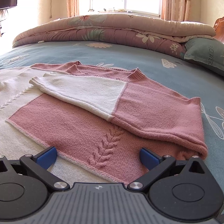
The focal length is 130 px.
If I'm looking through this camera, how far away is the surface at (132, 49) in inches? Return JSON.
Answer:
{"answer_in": 24.8}
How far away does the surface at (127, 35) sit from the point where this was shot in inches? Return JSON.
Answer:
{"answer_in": 27.3}
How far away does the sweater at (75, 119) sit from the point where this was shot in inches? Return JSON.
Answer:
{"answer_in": 7.1}
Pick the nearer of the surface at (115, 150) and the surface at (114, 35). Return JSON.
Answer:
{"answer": "surface at (115, 150)"}
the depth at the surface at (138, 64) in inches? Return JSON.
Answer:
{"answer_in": 16.1}
